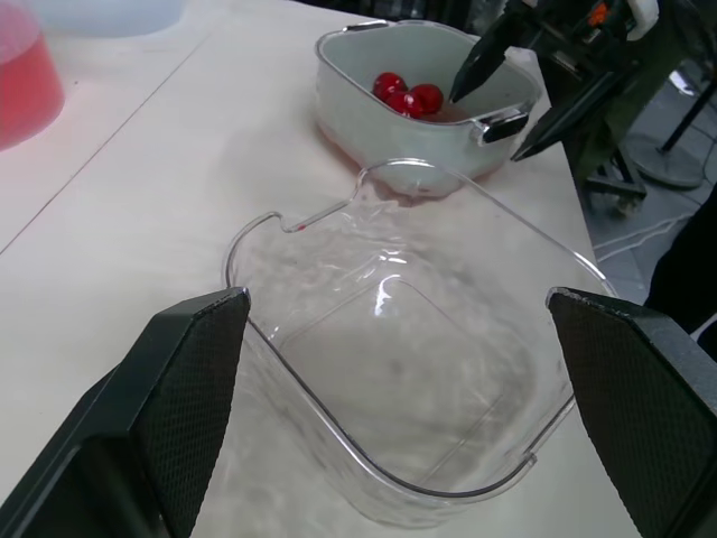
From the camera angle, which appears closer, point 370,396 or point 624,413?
point 624,413

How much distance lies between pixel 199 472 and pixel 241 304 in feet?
0.115

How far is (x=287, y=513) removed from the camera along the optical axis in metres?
0.190

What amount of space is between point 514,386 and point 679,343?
0.629 feet

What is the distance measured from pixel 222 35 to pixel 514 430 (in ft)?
1.625

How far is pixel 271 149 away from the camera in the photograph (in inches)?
14.26

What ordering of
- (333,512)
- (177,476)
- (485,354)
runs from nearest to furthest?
(177,476)
(333,512)
(485,354)

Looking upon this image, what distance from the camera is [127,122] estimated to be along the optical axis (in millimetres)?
365

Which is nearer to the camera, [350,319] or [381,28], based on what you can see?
[350,319]

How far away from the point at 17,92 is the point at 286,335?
10.76 inches

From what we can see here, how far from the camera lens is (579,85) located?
0.278m

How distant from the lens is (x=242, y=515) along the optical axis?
7.39 inches

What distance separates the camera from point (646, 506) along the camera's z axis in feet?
0.219

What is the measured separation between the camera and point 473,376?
0.813 feet

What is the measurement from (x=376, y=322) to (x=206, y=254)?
0.115 meters

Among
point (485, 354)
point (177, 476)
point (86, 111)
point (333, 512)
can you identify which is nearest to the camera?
point (177, 476)

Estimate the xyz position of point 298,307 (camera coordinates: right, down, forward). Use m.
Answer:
(-0.036, 0.023, 0.259)

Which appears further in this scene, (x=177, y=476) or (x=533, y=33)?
(x=533, y=33)

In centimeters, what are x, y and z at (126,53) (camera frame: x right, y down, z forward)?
(-23.5, -21.5, 43.9)

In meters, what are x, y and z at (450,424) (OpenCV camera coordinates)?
(0.046, 0.081, 0.227)

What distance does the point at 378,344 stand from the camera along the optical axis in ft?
0.831

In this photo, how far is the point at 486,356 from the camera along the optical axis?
25.8cm

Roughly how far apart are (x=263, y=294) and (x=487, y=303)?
0.141 meters
